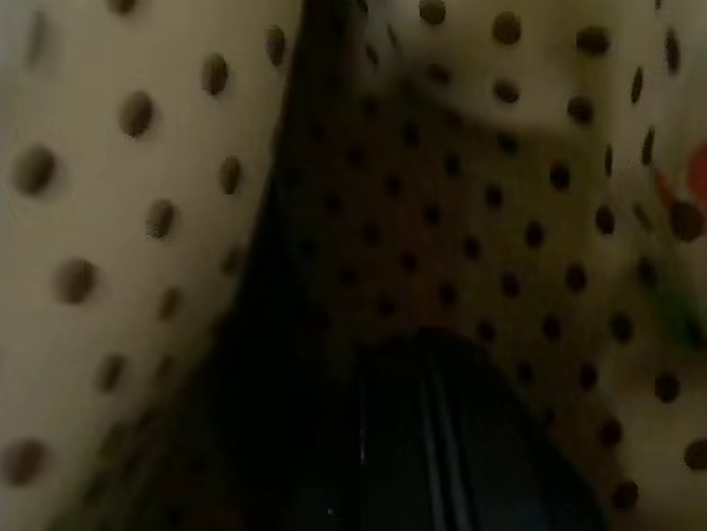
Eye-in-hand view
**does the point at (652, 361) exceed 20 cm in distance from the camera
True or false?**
false

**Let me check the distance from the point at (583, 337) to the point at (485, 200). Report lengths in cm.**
2.4 cm

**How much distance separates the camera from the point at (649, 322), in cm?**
7.9 cm

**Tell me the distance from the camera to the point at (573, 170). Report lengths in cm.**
8.6 cm

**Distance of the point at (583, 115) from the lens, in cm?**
8.3 cm

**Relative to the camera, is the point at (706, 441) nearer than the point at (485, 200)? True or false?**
true

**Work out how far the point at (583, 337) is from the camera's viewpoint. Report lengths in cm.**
8.6 cm

